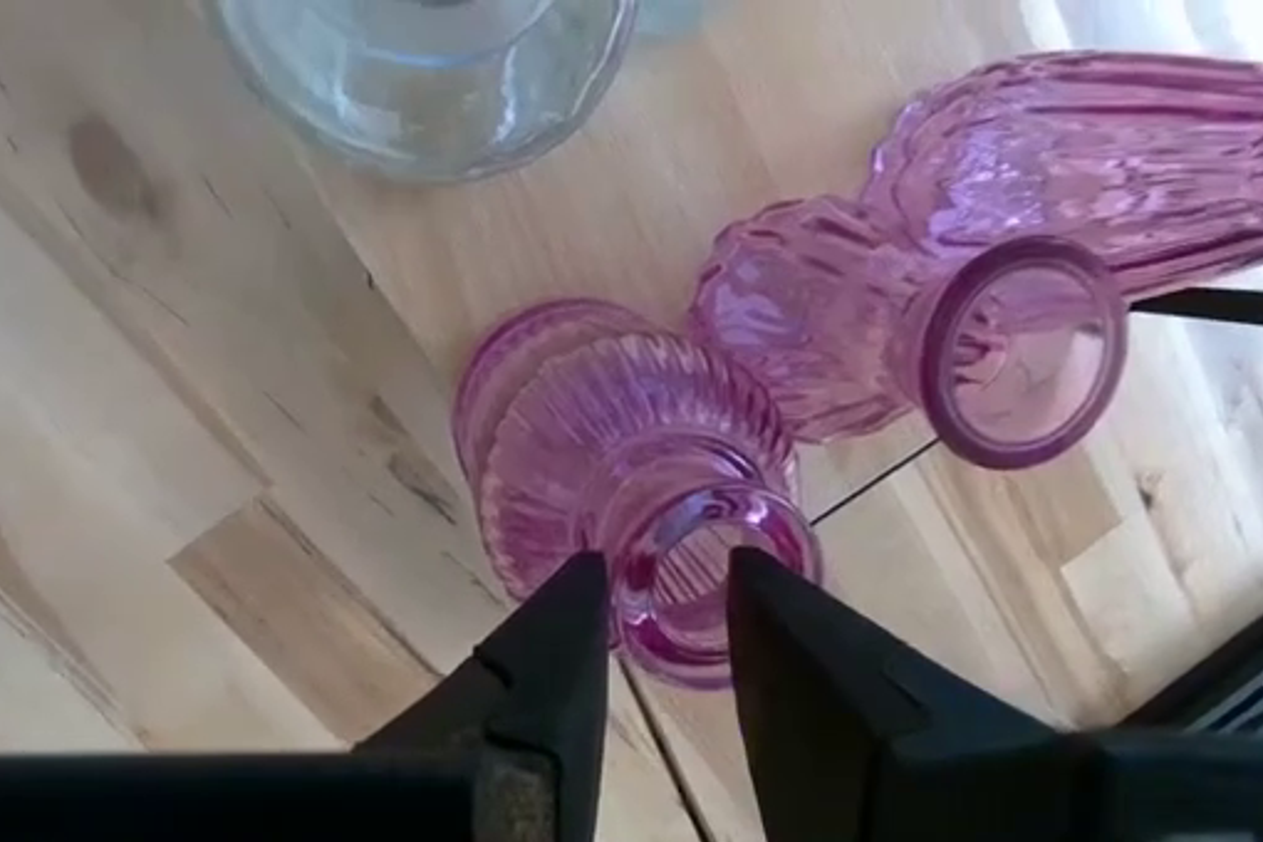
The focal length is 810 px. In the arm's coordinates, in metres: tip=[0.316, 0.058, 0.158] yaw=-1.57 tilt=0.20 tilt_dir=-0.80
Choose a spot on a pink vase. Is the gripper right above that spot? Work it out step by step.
Pink vase: pixel (625, 447)
Where the gripper would land: (666, 573)
Offset right in the image ≈ -0.002 m
Offset up in the image ≈ 0.013 m
Image right, in the arm's axes = (cos(yaw), sin(yaw)) = (cos(-1.57), sin(-1.57)) = (0.001, -1.000)
Image up, in the arm's axes = (-sin(yaw), cos(yaw)) = (1.000, 0.001)
Move = offset right × image right + offset up × image up = -0.002 × (0.001, -1.000) + 0.013 × (1.000, 0.001) = (0.013, 0.002) m
Goal = tip + move = (0.316, 0.058) + (0.013, 0.002) = (0.329, 0.060) m
Length of the move = √(0.013² + 0.002²) = 0.013 m
Lined up (within 0.02 m)? 0.013 < 0.02, so yes
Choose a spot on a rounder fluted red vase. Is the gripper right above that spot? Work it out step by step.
Rounder fluted red vase: pixel (808, 305)
Where the gripper would land: (666, 573)
Offset right in the image ≈ 0.056 m
Offset up in the image ≈ 0.033 m
Image right, in the arm's axes = (cos(yaw), sin(yaw)) = (cos(-1.57), sin(-1.57)) = (0.001, -1.000)
Image up, in the arm's axes = (-sin(yaw), cos(yaw)) = (1.000, 0.001)
Move = offset right × image right + offset up × image up = 0.056 × (0.001, -1.000) + 0.033 × (1.000, 0.001) = (0.033, -0.056) m
Goal = tip + move = (0.316, 0.058) + (0.033, -0.056) = (0.349, 0.002) m
Length of the move = √(0.033² + (-0.056)²) = 0.065 m
Lined up (within 0.02 m)? 0.065 ≥ 0.02, so no
